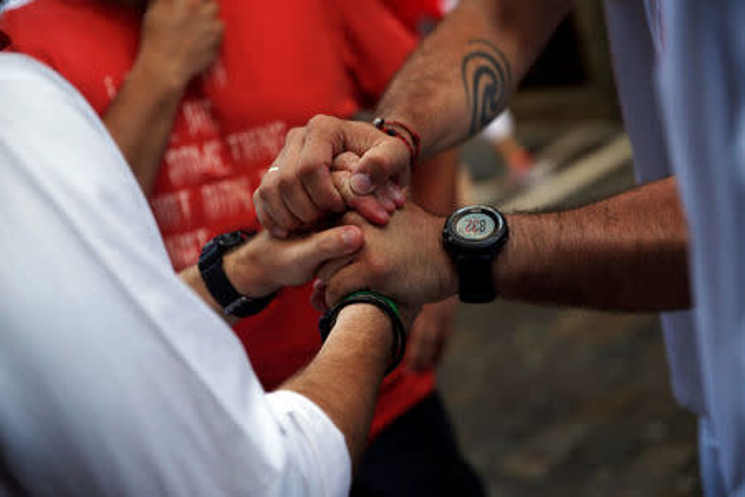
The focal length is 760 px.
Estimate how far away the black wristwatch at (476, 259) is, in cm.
84.6
